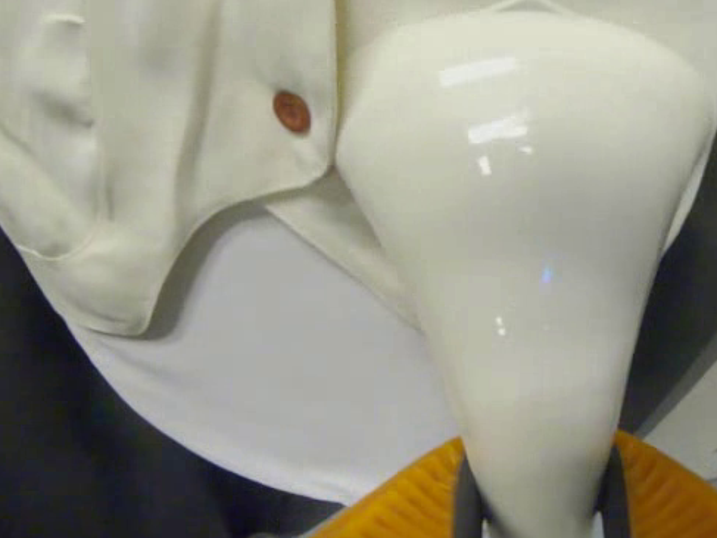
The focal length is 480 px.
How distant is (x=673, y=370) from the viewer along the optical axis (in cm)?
20.3

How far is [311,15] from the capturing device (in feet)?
0.355

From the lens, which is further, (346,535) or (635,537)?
(346,535)

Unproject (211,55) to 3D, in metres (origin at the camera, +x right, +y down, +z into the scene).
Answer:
(-0.050, -0.069, 0.128)

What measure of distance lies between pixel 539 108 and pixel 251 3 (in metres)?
0.085

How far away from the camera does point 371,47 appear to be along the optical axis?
4.63 inches

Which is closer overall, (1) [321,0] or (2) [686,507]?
(2) [686,507]

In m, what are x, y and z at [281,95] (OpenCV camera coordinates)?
(-0.026, -0.055, 0.131)

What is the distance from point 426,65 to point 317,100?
0.107ft

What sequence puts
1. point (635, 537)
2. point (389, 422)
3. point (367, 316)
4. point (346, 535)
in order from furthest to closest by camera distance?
point (389, 422) → point (367, 316) → point (346, 535) → point (635, 537)

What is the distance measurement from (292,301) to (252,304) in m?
0.019

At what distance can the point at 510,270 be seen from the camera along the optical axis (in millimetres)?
111

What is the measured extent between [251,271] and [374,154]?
0.092 metres

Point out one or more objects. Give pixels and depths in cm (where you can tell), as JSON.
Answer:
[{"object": "white board", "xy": [259, 370], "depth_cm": 24.1}, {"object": "glossy cream garment steamer", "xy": [524, 255]}]

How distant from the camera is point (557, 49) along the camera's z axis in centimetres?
10.0

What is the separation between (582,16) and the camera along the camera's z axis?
0.325 feet

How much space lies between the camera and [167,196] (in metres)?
0.167

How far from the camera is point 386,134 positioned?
120 mm
